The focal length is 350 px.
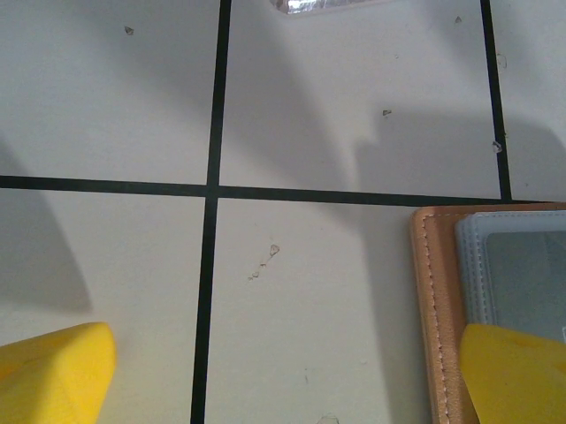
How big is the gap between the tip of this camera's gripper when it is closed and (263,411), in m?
0.024

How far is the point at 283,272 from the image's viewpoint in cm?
10.8

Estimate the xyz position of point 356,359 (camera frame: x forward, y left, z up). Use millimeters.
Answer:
(105, -23, -44)

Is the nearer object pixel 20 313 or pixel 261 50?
pixel 20 313

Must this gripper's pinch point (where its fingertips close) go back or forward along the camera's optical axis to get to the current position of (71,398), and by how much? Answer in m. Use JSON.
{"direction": "back", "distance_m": 0.017}

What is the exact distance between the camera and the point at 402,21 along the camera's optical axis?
5.11 inches

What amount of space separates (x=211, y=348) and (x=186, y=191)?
48 millimetres

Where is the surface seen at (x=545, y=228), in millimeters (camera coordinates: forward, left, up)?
(108, -82, -4)

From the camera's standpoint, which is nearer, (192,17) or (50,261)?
(50,261)

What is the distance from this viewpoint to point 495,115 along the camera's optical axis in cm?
12.5

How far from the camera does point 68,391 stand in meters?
0.075

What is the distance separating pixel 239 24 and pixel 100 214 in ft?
0.265

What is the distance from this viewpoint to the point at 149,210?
0.108m

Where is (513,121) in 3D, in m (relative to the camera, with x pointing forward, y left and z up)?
(0.125, -0.084, 0.034)

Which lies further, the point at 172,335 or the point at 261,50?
the point at 261,50

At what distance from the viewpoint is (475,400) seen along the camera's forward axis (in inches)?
3.48

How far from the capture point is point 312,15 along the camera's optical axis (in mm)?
127

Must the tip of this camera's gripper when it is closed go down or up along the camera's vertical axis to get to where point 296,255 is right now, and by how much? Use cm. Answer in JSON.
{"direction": "up", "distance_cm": 2.1}

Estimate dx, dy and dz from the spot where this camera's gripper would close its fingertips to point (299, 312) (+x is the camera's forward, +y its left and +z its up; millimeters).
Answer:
(12, -4, 4)

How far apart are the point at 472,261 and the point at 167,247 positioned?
0.301 ft

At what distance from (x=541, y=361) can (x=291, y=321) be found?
61mm

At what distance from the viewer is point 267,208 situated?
0.112 metres

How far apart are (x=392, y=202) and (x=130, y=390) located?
97mm

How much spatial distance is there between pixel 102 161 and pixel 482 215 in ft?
0.394

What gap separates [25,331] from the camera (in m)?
0.099
